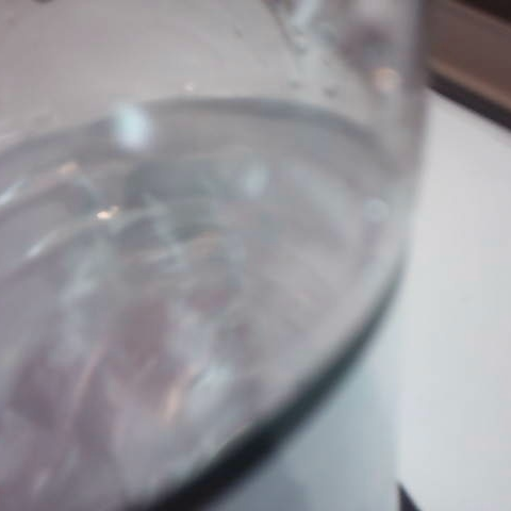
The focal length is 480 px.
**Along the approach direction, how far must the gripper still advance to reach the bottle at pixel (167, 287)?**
About 12 cm along the axis.

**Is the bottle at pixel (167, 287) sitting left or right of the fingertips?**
Left, I think.

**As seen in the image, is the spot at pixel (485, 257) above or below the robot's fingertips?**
The spot at pixel (485, 257) appears above the robot's fingertips in the image.

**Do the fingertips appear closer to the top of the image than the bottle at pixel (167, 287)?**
No.

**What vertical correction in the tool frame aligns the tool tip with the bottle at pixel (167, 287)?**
Move the gripper 5 cm down.

